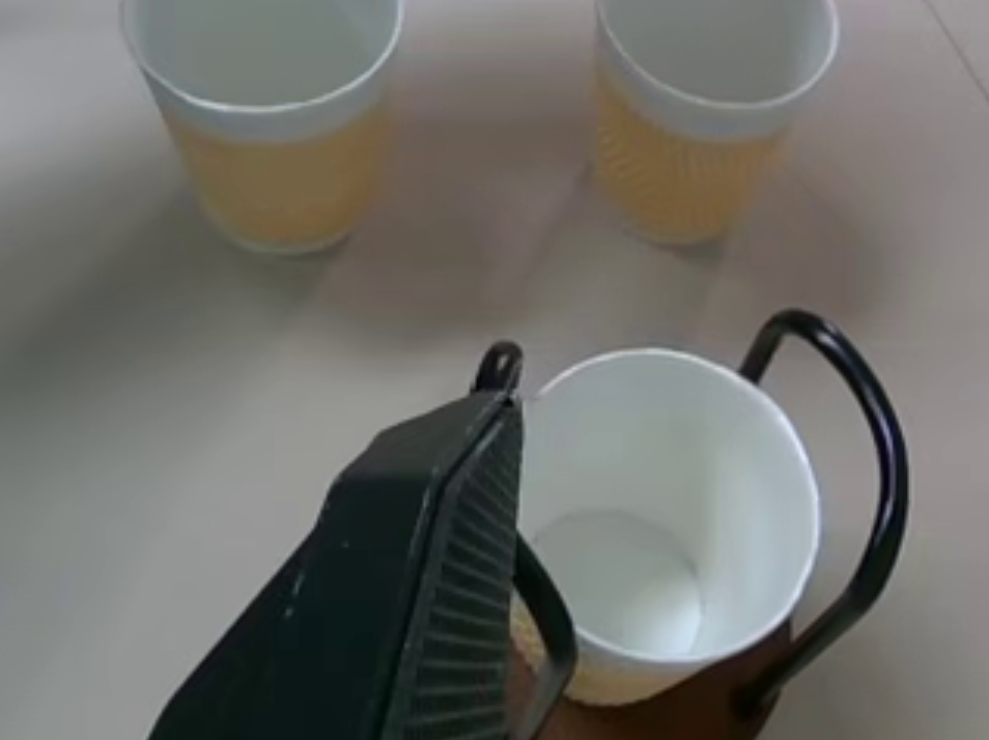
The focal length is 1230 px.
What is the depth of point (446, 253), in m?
0.390
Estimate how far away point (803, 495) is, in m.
0.272
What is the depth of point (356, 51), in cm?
35.5
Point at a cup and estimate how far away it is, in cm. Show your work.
Pixel: (259, 20)
Edges: (142, 67), (383, 96)
Size in pixels = √((383 - 142)² + (96 - 67)²) = 243 px
Real size ≈ 6.3 cm
Depth = focal length · real size / size in pixels = 1230 · 6.3 / 243 = 31.9 cm
